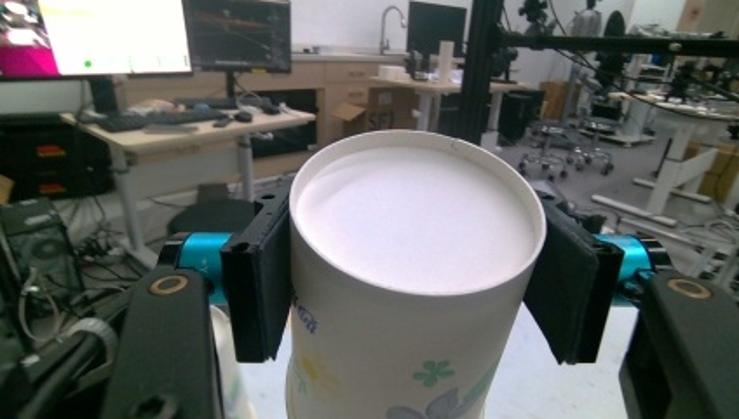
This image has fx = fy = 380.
Distance of the spot at (476, 46) relative to the spot at (215, 56) (metres)? Just the number. -> 1.13
how far away is the spot at (321, 346) from the camera in this shot
Report lengths in metres. Just the number. -> 0.08
Can you measure the spot at (321, 346) to the spot at (25, 74) (metres)? Just the number. -> 1.78
What depth would a depth sensor at the camera report for the spot at (478, 301) (metres)? Just the number. -> 0.07
Has the spot at (476, 46) got more than 0.8 m of space between it and the camera? Write 1 for yes and 0 for no. -> 1
